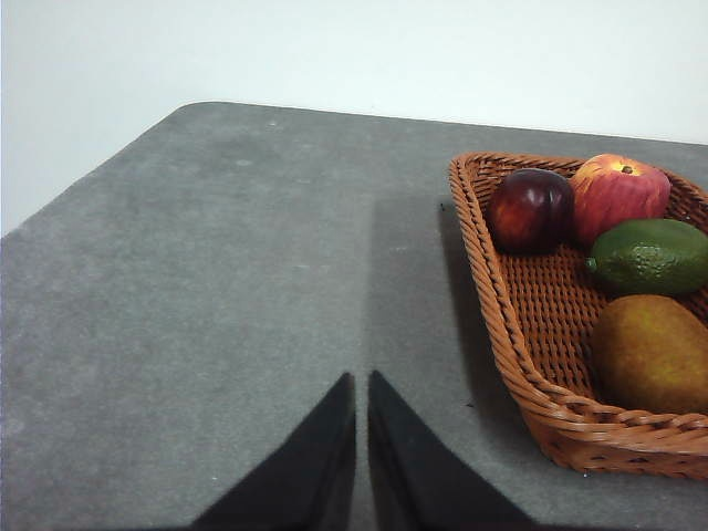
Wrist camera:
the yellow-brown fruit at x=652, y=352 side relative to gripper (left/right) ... right
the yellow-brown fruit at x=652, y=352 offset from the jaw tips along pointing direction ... 0.111 metres
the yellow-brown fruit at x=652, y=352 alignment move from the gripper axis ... right: 0.140 metres / down: 0.054 metres
